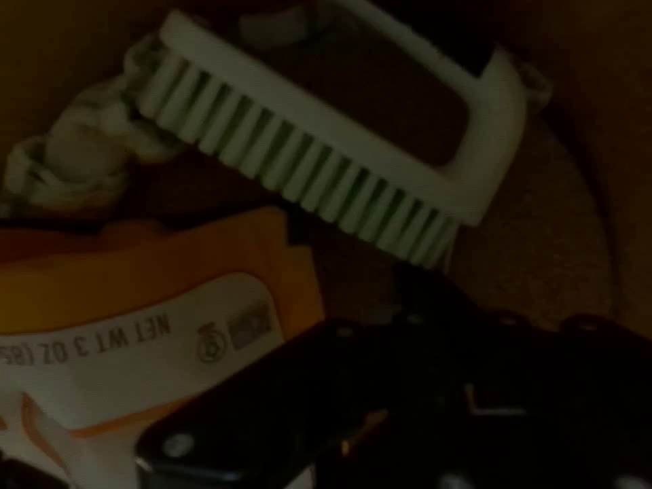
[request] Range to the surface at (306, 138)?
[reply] 135 mm or so.
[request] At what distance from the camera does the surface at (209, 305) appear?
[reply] I'd say 138 mm.
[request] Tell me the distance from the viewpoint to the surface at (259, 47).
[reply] Looks like 169 mm.
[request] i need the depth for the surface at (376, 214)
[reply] The surface at (376, 214) sits about 140 mm away.
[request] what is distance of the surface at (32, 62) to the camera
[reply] Maybe 148 mm.
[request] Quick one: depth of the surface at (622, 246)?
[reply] Around 155 mm.
